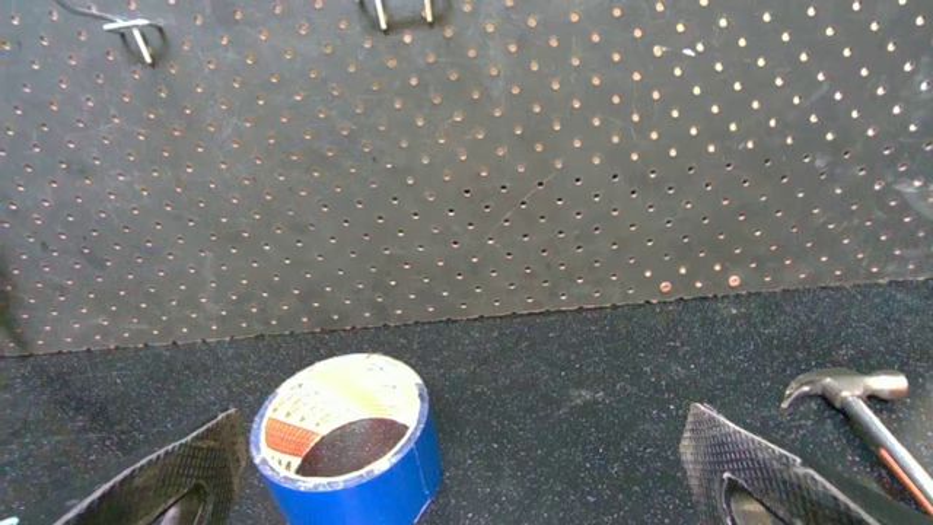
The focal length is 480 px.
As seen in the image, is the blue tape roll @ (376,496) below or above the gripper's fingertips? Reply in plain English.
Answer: The blue tape roll @ (376,496) appears below the gripper's fingertips in the image.
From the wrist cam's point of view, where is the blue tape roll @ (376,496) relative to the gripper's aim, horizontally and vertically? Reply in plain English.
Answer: Slide 1.6 in to the left and 4.7 in down.
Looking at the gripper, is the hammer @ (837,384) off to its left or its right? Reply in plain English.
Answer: Hmm, right.
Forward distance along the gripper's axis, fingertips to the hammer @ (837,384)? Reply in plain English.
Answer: That'd be 5.2 in.
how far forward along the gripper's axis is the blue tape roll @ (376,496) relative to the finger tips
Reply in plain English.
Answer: 2.6 in.
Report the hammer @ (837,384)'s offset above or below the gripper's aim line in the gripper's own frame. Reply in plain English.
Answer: The up/down move of the end effector in its own frame that lines it up with the hammer @ (837,384) is 4.3 in down.
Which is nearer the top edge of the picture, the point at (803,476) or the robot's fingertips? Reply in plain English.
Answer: The robot's fingertips are closer to the top edge than the point at (803,476).
